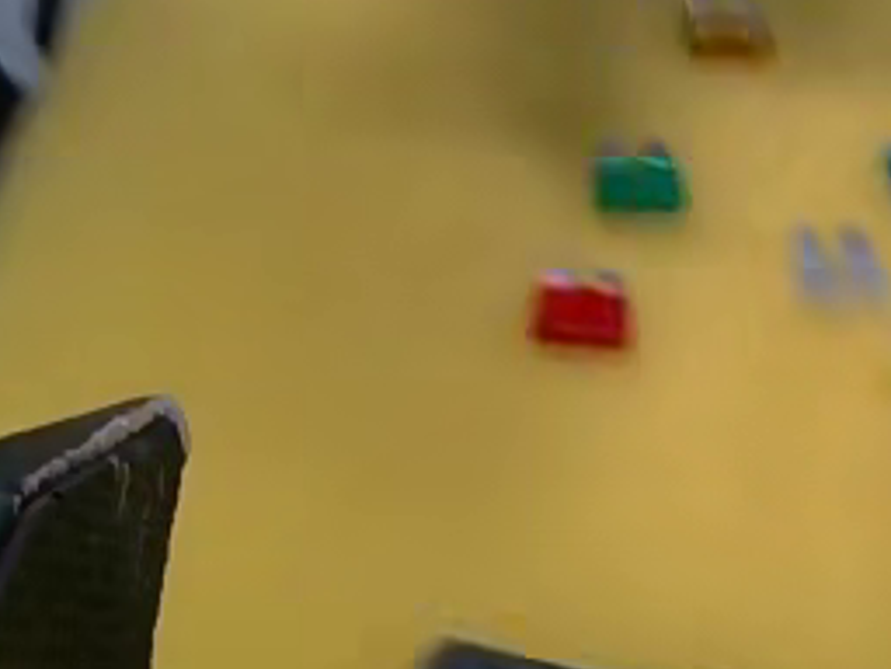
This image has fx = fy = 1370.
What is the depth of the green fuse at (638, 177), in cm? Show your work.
Real size ≈ 1.7 cm
Endpoints: (596, 177), (683, 177)
Size in the image = 683 - 596 = 87 px
Depth = focal length * real size / size in the image = 1370 * 1.7 / 87 = 26.8 cm
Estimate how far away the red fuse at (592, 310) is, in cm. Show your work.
Real size ≈ 1.7 cm
Endpoints: (534, 310), (628, 310)
Size in the image = 628 - 534 = 94 px
Depth = focal length * real size / size in the image = 1370 * 1.7 / 94 = 24.8 cm
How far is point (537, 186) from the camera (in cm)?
27.3
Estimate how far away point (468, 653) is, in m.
0.19
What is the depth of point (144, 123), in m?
0.28
